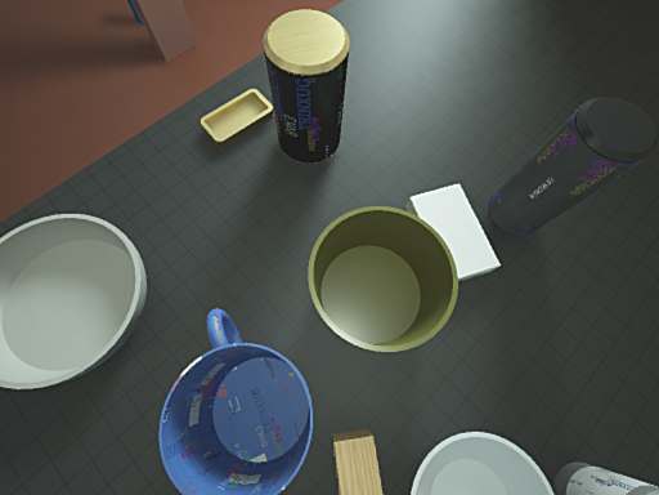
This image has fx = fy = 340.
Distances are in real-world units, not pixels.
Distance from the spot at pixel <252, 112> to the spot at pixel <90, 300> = 24.5 centimeters
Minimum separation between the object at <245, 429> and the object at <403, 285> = 3.5 centimeters
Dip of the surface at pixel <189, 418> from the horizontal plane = 88 deg
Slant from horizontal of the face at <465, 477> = 0 deg
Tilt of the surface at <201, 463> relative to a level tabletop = 88 deg
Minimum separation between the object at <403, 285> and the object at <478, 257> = 1.4 centimeters
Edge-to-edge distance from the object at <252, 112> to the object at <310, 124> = 1.7 centimeters
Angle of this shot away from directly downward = 20 deg
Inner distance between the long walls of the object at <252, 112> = 3.0 centimeters
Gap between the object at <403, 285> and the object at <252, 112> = 16.4 centimeters
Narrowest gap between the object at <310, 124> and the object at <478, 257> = 9.3 centimeters
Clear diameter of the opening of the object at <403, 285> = 10.4 centimeters
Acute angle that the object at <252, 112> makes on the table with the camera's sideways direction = 40 deg
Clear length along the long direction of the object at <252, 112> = 6.4 centimeters
